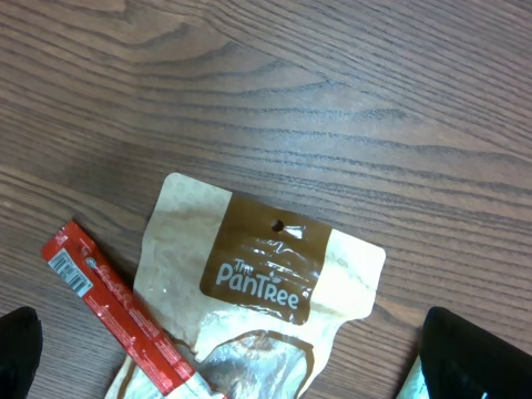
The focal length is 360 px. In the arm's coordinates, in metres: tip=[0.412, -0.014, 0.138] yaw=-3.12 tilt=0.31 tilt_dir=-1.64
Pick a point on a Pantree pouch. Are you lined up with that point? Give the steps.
Pantree pouch: pixel (254, 278)
Going straight down, the gripper lands at: (217, 225)
Gap right in the picture ≈ 0.022 m
Gap up in the picture ≈ -0.031 m
Picture right, in the arm's axes = (cos(yaw), sin(yaw)) = (cos(-3.12), sin(-3.12)) = (-1.000, -0.022)
Picture up, in the arm's axes = (-sin(yaw), cos(yaw)) = (0.022, -1.000)
Move = gap right × picture right + gap up × picture up = 0.022 × (-1.000, -0.022) + (-0.031) × (0.022, -1.000) = (-0.023, 0.031) m
Goal = tip + move = (0.412, -0.014) + (-0.023, 0.031) = (0.389, 0.017) m
Length of the move = √((-0.023)² + 0.031²) = 0.039 m
Lined up (within 0.02 m)? 0.039 ≥ 0.02, so no
